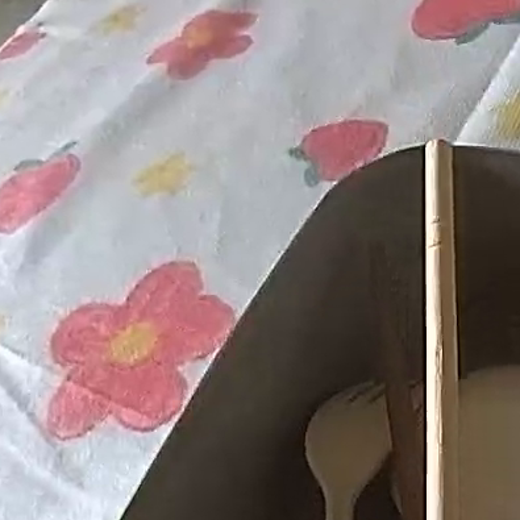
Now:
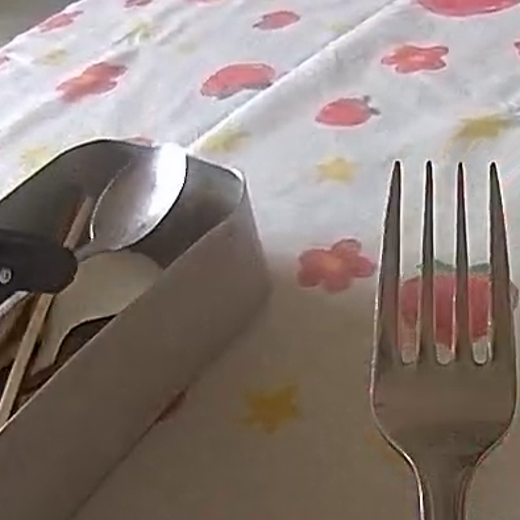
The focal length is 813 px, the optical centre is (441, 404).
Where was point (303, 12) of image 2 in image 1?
out of view
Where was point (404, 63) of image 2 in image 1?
out of view
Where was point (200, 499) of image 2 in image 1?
out of view
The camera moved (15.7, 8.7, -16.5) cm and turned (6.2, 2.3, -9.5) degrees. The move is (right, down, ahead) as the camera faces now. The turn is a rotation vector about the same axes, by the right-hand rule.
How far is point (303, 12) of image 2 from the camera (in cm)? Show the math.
Match in image 1: out of view, so can't triangulate
Depth by eye ≈ 56.5 cm
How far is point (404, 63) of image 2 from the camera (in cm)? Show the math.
Match in image 1: out of view, so can't triangulate
Depth by eye ≈ 49.0 cm
